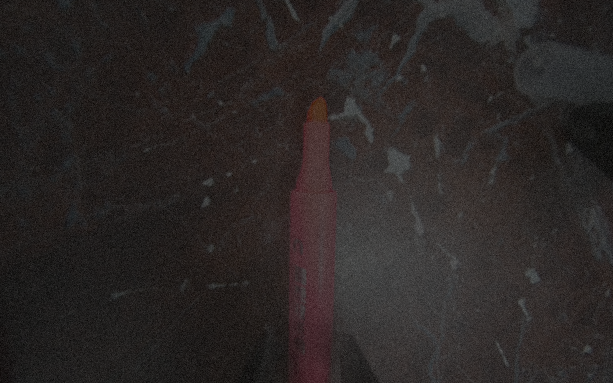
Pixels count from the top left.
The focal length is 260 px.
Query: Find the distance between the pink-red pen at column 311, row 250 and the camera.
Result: Approximately 81 mm.
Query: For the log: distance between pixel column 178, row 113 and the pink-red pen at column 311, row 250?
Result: Approximately 56 mm.
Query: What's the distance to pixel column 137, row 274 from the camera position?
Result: Approximately 85 mm.
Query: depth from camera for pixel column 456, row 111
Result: Approximately 98 mm.
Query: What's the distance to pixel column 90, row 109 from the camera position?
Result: Approximately 77 mm.
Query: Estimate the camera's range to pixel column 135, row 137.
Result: Approximately 80 mm.
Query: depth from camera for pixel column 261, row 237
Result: Approximately 91 mm.
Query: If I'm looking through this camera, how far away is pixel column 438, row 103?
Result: Approximately 97 mm.
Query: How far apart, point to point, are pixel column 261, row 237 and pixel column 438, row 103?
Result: Approximately 77 mm.
